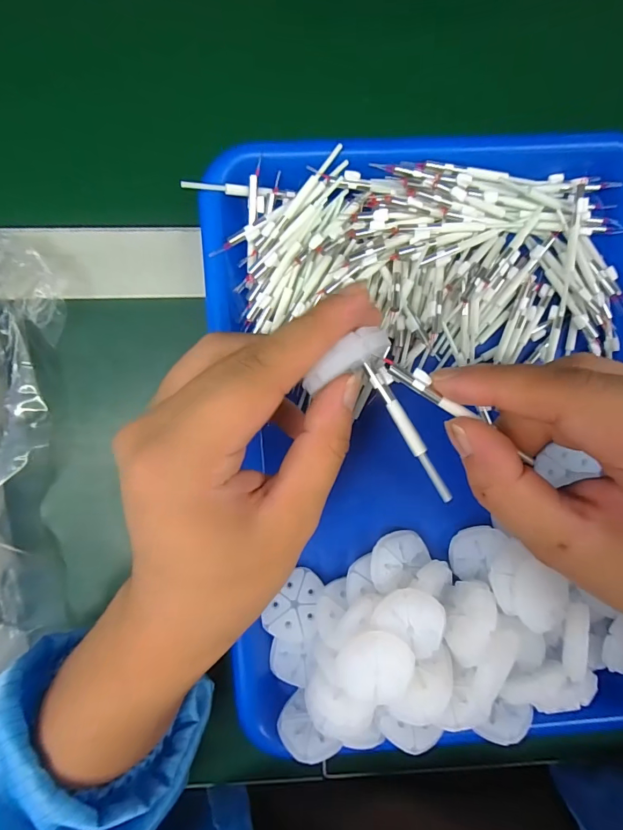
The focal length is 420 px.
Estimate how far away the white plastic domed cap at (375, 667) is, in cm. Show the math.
Opposite edges: (334, 666), (415, 666)
Real size ≈ 4.1 cm
Size in the image = 415 - 334 = 81 px
Distance = focal length · real size / size in the image = 420 · 4.1 / 81 = 21.3 cm
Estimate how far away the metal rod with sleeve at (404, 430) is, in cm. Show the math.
Opposite edges: (370, 362), (444, 502)
Real size ≈ 6.4 cm
Size in the image = √((444 - 370)² + (502 - 362)²) = 158 px
Distance = focal length · real size / size in the image = 420 · 6.4 / 158 = 17.0 cm
